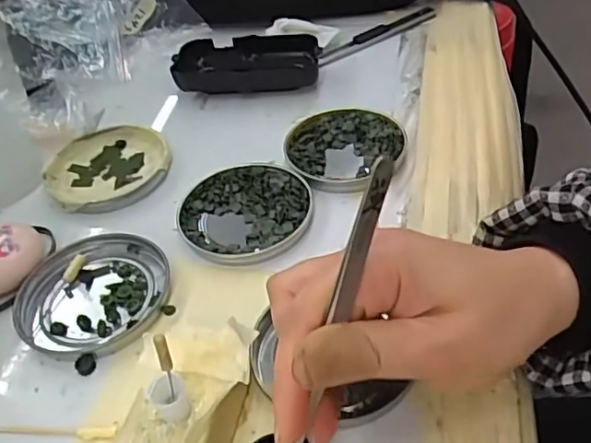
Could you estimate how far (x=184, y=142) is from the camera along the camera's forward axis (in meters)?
0.444

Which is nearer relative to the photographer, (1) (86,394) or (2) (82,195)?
(1) (86,394)

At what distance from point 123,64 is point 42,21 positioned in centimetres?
7.7

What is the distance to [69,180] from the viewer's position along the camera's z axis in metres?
0.405

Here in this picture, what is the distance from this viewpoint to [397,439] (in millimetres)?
248

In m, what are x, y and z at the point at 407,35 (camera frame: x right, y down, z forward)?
(0.095, -0.157, 0.495)

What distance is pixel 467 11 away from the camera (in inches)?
20.25

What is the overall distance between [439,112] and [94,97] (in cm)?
26.6

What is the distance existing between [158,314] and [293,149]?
14.6 cm

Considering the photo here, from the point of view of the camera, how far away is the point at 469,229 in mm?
326

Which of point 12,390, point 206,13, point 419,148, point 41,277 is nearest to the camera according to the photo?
point 12,390

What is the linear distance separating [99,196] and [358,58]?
234 mm

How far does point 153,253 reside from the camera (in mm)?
343

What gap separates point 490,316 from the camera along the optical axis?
0.211 meters

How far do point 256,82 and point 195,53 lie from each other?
0.205 ft

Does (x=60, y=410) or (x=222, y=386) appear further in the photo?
(x=60, y=410)

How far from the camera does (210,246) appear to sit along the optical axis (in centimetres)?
34.1

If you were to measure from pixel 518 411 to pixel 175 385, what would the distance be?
145 millimetres

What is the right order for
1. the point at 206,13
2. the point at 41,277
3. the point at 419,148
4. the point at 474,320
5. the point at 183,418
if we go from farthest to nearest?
the point at 206,13, the point at 419,148, the point at 41,277, the point at 183,418, the point at 474,320

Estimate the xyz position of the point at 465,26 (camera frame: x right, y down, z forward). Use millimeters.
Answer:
(143, -165, 492)

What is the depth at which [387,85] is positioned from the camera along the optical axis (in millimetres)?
447

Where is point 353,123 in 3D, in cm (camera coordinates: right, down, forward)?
(4.0, -6.7, 40.2)

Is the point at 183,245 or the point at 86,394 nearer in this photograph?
the point at 86,394
